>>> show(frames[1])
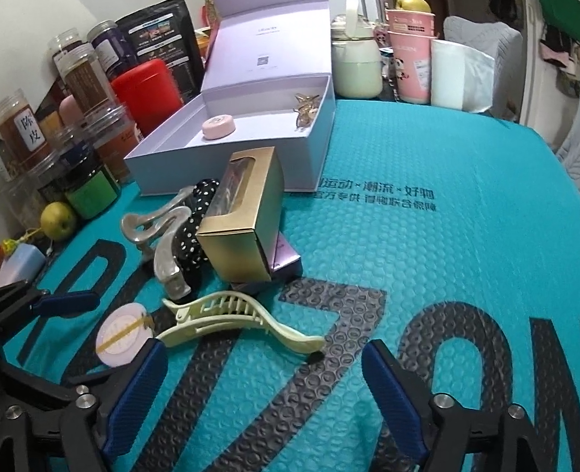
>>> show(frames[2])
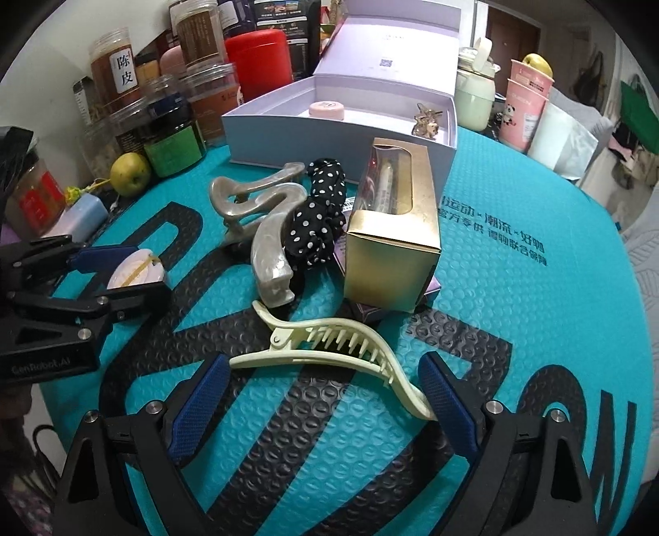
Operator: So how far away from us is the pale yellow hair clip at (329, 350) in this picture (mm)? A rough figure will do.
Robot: 126 millimetres
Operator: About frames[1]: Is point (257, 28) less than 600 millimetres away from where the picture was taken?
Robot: yes
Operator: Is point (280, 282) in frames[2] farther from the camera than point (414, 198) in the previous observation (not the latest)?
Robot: no
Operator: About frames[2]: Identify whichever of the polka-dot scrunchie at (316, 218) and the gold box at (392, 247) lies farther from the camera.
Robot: the polka-dot scrunchie
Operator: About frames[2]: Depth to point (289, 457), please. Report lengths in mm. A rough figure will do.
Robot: 96 millimetres
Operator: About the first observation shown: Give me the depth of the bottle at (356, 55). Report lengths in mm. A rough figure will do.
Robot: 401 millimetres
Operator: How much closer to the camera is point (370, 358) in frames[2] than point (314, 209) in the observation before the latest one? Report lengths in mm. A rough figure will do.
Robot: 129 millimetres
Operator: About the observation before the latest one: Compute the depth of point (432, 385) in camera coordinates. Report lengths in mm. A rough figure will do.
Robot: 129 millimetres
